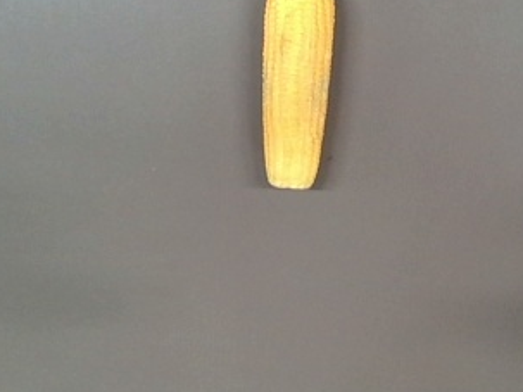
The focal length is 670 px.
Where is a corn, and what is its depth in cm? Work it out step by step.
Position in the image: (297, 42)
Edges: (263, 82), (328, 86)
Size in the image = sqrt((328 - 263)**2 + (86 - 82)**2) = 65 px
Real size ~ 4.8 cm
Distance from the camera = focal length * real size / size in the image = 670 * 4.8 / 65 = 49.5 cm
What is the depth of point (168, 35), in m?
0.53
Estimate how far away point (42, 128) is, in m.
0.55
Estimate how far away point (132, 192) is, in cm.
55.9
